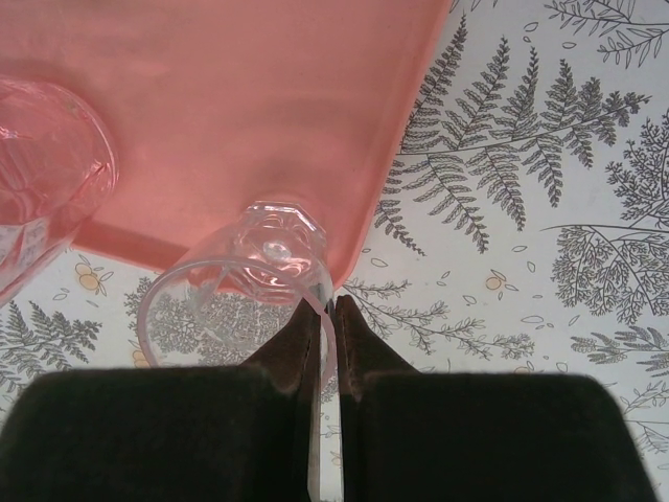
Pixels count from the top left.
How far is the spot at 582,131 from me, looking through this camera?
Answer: Depth: 0.172 metres.
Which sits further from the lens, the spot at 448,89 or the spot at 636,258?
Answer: The spot at 636,258, I'd say.
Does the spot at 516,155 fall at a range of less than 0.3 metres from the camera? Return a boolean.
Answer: True
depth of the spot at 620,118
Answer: Around 0.169 metres.
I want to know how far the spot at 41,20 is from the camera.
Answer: It's 0.162 metres away.
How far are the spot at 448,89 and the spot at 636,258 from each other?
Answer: It comes to 0.124 metres.
